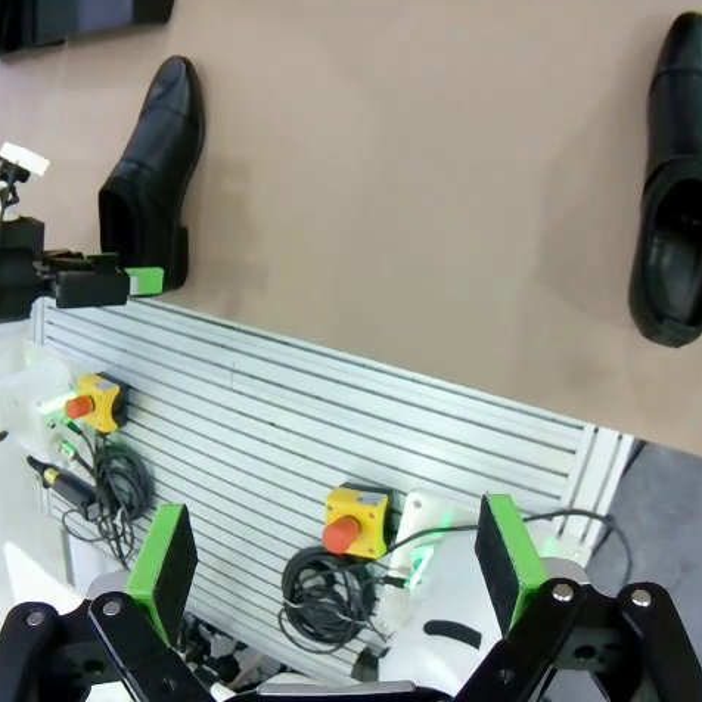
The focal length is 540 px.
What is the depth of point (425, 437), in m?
0.65
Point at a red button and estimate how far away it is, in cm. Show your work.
Location: (342, 533)
Opposite edges: (327, 548), (356, 519)
Size in the image = √((356 - 327)² + (548 - 519)²) = 41 px
Physical size ≈ 5.0 cm
Distance from the camera = focal length · physical size / size in the image = 540 · 5.0 / 41 = 65.9 cm
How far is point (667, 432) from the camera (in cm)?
39.5
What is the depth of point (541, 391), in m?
0.44
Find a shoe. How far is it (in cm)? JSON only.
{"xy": [692, 196], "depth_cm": 30.4}
